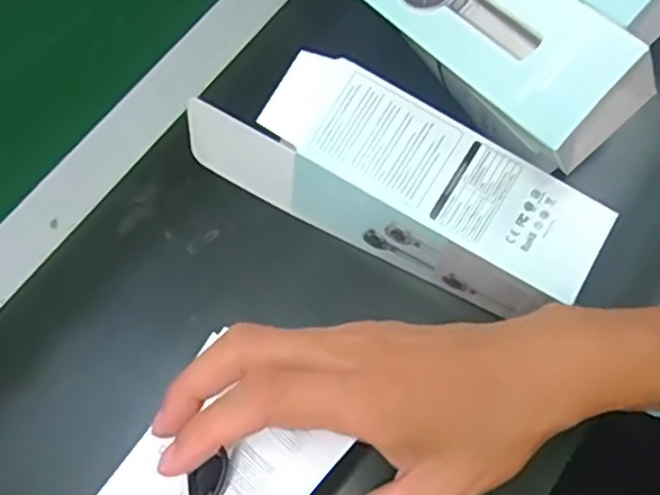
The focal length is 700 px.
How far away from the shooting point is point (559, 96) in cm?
30.5

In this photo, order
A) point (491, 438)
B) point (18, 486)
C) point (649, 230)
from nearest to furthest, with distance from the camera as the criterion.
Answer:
point (491, 438), point (18, 486), point (649, 230)

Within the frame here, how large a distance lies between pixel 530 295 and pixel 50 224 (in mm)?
281

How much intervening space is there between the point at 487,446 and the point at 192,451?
10.3 cm

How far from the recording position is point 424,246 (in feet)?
1.21

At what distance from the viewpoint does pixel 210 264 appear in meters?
0.42

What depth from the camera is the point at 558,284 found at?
336 mm

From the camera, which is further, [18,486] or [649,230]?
[649,230]

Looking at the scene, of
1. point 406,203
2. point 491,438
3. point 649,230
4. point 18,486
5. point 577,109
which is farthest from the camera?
point 649,230

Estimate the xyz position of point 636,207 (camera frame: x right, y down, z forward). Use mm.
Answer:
(202, -26, 455)

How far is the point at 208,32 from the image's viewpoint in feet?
1.44

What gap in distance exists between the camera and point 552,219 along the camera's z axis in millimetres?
344

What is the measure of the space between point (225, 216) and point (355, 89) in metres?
0.11

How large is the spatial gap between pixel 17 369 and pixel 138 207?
114 millimetres

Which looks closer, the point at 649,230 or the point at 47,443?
the point at 47,443

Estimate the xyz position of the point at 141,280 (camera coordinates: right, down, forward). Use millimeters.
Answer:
(-112, 20, 418)

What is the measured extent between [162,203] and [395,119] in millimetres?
150

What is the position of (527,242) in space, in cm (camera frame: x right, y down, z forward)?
(9.8, -0.2, 34.3)

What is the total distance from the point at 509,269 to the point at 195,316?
0.619 feet

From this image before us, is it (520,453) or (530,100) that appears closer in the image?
(520,453)

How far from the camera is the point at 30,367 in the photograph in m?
0.41

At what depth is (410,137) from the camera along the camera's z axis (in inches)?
14.24

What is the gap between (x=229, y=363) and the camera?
25.4 cm
